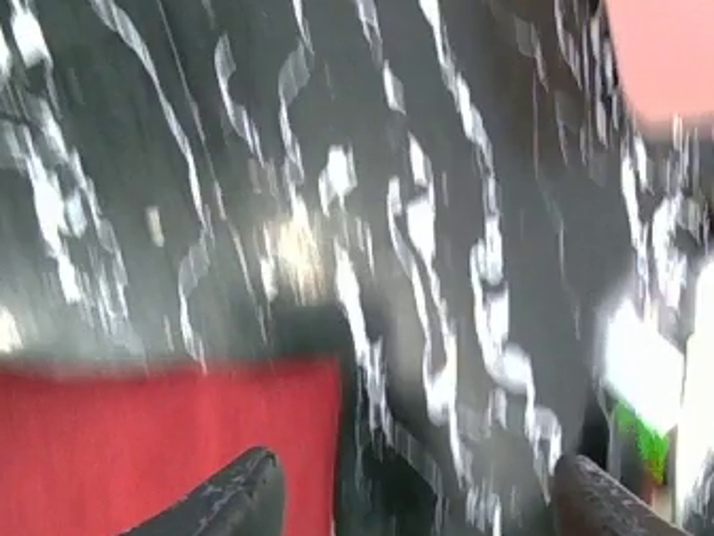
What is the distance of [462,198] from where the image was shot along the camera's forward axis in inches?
15.53

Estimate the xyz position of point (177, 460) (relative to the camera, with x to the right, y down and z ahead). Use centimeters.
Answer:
(-6.6, 7.2, 30.8)

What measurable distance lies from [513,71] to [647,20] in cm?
7.6

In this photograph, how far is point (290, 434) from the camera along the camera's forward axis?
336mm

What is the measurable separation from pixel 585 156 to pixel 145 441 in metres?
0.270

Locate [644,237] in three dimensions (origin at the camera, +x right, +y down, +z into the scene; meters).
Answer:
(0.164, -0.018, 0.464)

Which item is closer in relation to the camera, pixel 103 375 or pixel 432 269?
pixel 103 375

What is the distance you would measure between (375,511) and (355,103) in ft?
0.585

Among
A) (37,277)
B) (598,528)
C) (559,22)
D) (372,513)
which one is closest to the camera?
(598,528)

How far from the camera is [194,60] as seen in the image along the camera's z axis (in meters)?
0.328

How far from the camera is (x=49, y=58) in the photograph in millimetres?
301

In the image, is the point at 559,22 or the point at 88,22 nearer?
the point at 88,22

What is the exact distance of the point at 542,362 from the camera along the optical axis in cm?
41.9

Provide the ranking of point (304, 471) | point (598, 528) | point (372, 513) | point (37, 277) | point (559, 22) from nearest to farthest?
point (598, 528) → point (37, 277) → point (304, 471) → point (372, 513) → point (559, 22)

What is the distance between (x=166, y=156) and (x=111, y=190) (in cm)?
2.5

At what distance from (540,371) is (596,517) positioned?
310mm

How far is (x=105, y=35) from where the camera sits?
311mm

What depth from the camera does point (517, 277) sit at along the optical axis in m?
0.411

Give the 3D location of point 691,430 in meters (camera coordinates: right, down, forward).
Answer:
(0.205, 0.099, 0.483)

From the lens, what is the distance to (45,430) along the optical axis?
11.20 inches

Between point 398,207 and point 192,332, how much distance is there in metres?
0.110

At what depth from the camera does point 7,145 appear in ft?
0.960

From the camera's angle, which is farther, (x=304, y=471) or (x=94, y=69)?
(x=304, y=471)
